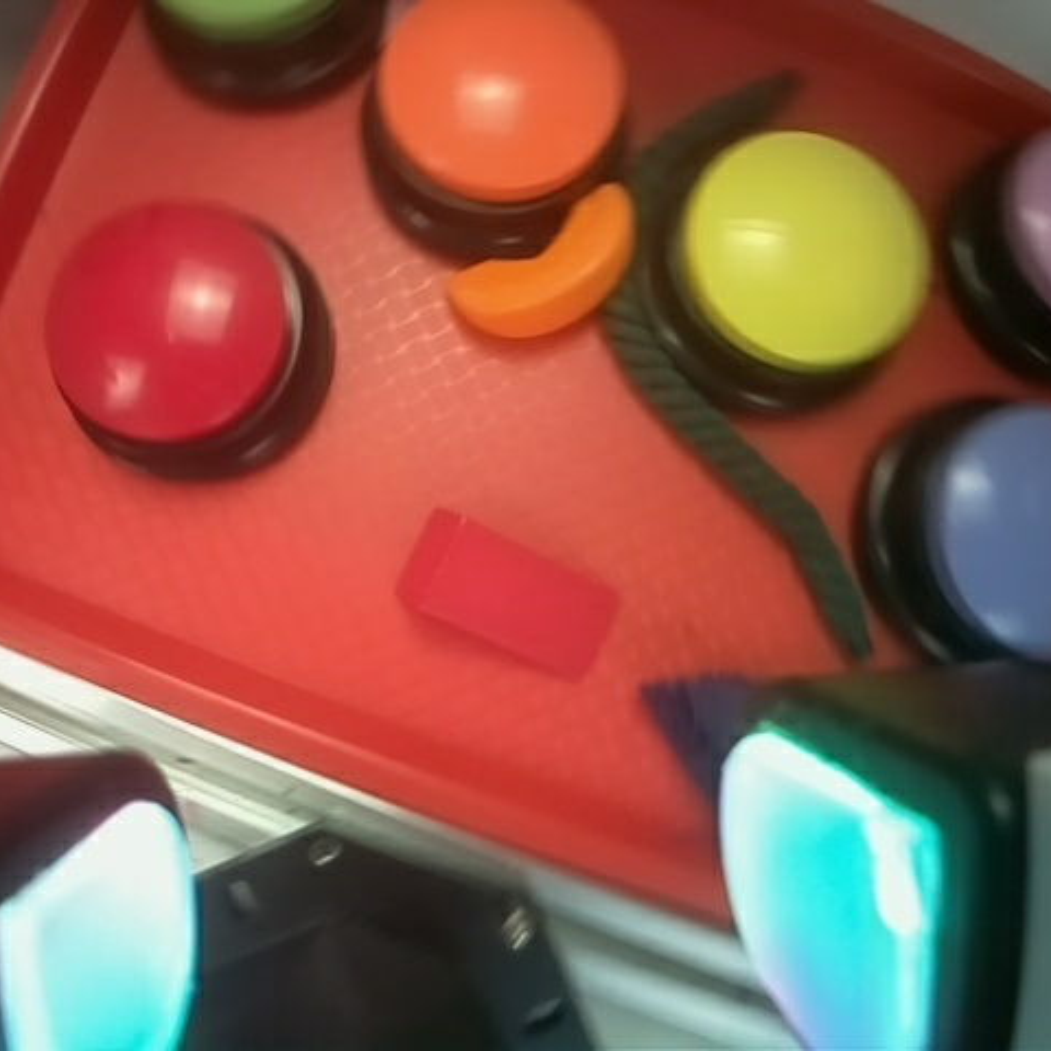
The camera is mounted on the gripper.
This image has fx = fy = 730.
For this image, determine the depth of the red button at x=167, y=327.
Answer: The red button at x=167, y=327 sits about 0.197 m away.
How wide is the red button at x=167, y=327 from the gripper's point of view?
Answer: I'd estimate 0.070 m.
